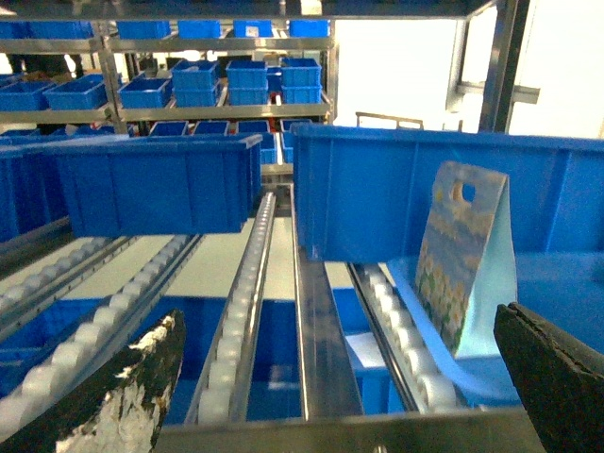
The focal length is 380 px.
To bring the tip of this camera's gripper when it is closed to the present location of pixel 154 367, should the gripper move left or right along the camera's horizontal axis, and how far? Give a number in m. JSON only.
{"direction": "left", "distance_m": 0.043}

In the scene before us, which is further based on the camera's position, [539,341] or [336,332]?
[336,332]

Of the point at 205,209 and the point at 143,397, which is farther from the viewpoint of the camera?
the point at 205,209

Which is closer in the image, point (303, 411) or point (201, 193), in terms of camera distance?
point (303, 411)

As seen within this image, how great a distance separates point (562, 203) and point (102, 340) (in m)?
0.56

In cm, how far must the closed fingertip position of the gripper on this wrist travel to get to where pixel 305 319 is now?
27.7

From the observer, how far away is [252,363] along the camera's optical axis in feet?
1.14

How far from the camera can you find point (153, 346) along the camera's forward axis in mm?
81

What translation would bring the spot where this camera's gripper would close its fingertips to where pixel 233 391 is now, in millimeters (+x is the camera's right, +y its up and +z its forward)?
(-71, -103, 199)

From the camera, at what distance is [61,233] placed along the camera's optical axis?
0.69 m

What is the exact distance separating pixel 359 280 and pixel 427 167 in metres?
0.17

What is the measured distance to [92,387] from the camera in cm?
7.0

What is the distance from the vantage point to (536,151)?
0.46m

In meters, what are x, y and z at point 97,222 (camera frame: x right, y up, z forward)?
(-0.386, 0.020, 0.678)

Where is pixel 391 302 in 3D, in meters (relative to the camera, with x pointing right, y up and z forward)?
(0.087, -0.076, 0.417)

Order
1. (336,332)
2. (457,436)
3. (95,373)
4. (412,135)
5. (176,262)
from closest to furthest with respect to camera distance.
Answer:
(95,373) → (457,436) → (336,332) → (412,135) → (176,262)

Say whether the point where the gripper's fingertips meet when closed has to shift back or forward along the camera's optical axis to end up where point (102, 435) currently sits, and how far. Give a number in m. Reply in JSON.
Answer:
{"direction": "back", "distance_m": 0.034}

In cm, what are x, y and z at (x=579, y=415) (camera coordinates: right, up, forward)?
(5.2, -3.6, 7.4)

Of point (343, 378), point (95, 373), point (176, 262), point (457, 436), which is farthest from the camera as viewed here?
point (176, 262)

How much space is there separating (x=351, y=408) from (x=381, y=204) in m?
0.27

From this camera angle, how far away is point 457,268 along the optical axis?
0.32 meters

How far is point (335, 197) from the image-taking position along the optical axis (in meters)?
0.46

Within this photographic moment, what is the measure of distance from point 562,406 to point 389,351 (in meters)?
0.29

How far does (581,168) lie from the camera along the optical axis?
1.564ft

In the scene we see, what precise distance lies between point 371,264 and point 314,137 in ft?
0.62

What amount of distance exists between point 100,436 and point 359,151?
0.41m

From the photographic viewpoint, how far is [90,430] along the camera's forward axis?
0.207 ft
